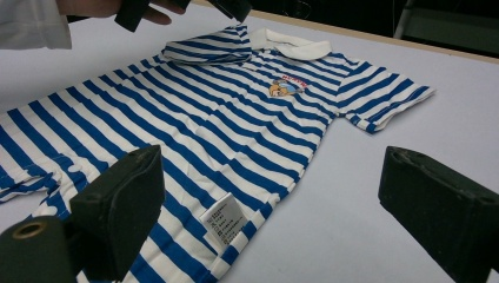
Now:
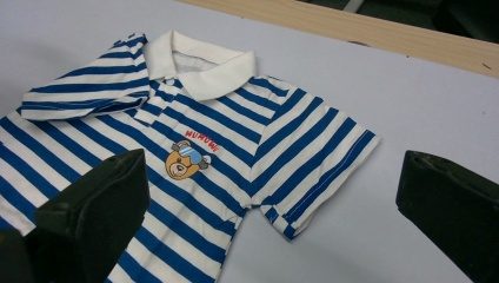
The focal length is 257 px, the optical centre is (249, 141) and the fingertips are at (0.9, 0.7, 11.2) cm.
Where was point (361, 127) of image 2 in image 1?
[418, 84]
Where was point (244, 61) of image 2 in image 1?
[323, 44]
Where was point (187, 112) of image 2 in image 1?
[281, 68]
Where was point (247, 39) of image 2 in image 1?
[321, 39]
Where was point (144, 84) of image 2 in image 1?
[247, 50]
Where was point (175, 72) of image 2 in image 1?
[272, 45]
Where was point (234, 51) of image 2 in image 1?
[314, 41]
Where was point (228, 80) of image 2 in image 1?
[313, 53]
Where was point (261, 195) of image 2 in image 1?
[346, 109]
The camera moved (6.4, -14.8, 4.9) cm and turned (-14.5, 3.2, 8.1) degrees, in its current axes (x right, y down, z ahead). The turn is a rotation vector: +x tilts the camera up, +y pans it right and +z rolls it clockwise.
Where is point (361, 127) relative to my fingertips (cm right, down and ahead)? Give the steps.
Same point in image 1: (418, 84)
Lens distortion: small
Corrected for the turn = (418, 84) rotated by (14.5, -3.2, -8.1) degrees = (400, -11)
Parallax in y = -11 - 127 = -138 px
Pixels from centre = -11 - 141 = -152 px
Depth = (focal length * move down - pixels from centre * move ahead) / parallax = (257 * (-14.8) - (-152) * 4.9) / (-138) = (-3803.6 - (-744.8)) / (-138) = -3058.8 / (-138) = 22.2 cm
Right of the camera = (x - centre x) * depth / focal length = (361 - 249) * 22.2 / 257 = 9.7 cm
Down from the camera = (y - centre y) * depth / focal length = (127 - 141) * 22.2 / 257 = -1.2 cm
From the fingertips = (right, down, depth) - fingertips = (9.7, -1.2, 22.2) - (0.9, 0.7, 11.2) = (8.8, -1.9, 11.0) cm
Between the fingers? no
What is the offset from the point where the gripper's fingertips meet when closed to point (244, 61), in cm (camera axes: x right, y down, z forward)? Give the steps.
Same point in image 1: (323, 44)
Lens distortion: small
Corrected for the turn = (323, 44) rotated by (14.5, -3.2, -8.1) degrees = (296, -48)
Parallax in y = -48 - 61 = -109 px
Pixels from centre = -48 - 141 = -189 px
Depth = (focal length * move down - pixels from centre * move ahead) / parallax = (257 * (-14.8) - (-189) * 4.9) / (-109) = (-3803.6 - (-926.1)) / (-109) = -2877.5 / (-109) = 26.4 cm
Right of the camera = (x - centre x) * depth / focal length = (244 - 249) * 26.4 / 257 = -0.5 cm
Down from the camera = (y - centre y) * depth / focal length = (61 - 141) * 26.4 / 257 = -8.2 cm
From the fingertips = (right, down, depth) - fingertips = (-0.5, -8.2, 26.4) - (0.9, 0.7, 11.2) = (-1.4, -8.9, 15.2) cm
Between the fingers? no
